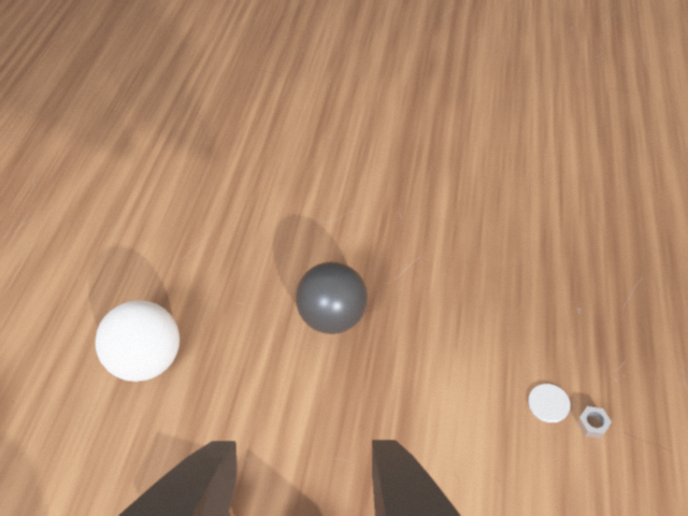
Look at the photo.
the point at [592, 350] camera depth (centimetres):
34
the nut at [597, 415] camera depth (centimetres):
32
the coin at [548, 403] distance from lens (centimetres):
32
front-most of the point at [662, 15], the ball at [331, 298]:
ball at [331, 298]
